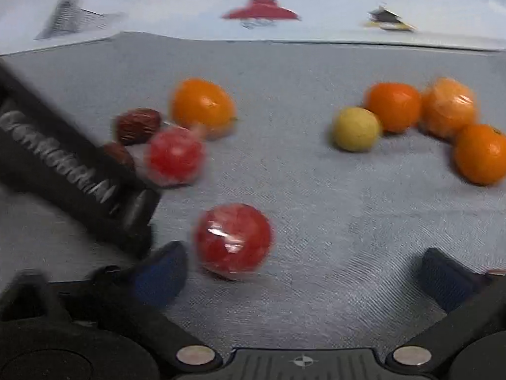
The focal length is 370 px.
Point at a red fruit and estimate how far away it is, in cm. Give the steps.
Position in the image: (233, 237)
Endpoints: (197, 223), (266, 254)
Size in pixels = sqrt((266 - 197)^2 + (254 - 223)^2) = 76 px
True size: about 3.0 cm
Distance = focal length * true size / size in pixels = 370 * 3.0 / 76 = 14.6 cm
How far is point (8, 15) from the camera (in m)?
0.358
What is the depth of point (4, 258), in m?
0.134
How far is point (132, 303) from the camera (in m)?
0.072
